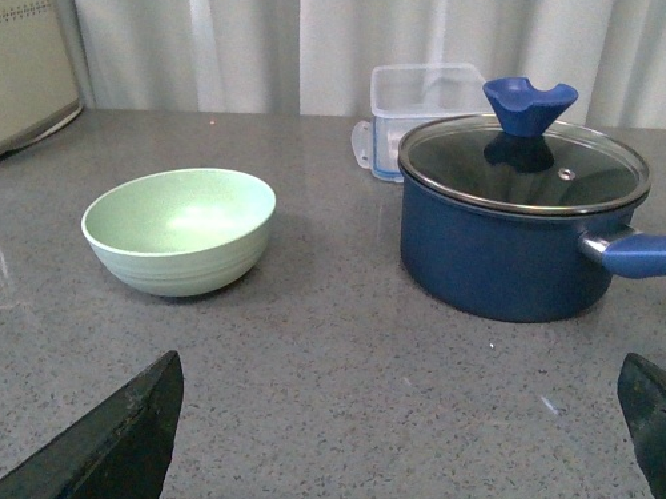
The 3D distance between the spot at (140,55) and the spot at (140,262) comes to 51.5 centimeters.
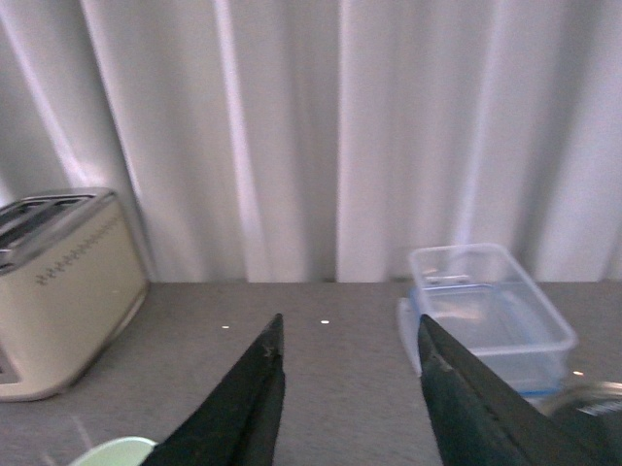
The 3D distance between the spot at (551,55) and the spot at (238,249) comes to 48.9 centimeters.
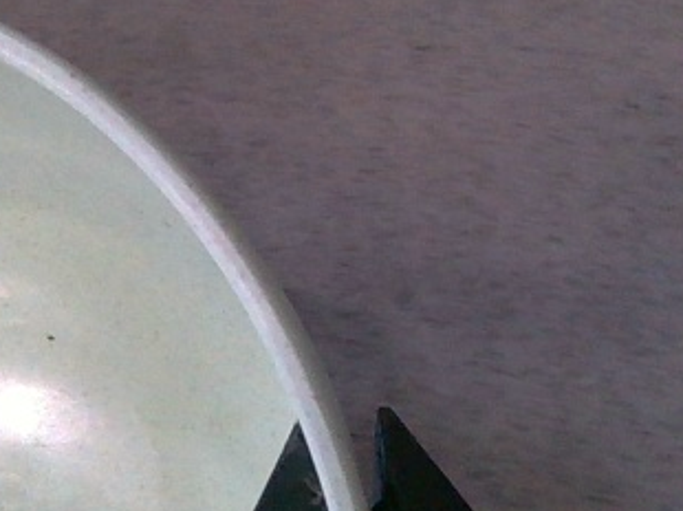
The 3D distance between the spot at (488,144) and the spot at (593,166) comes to 3.6 centimeters.
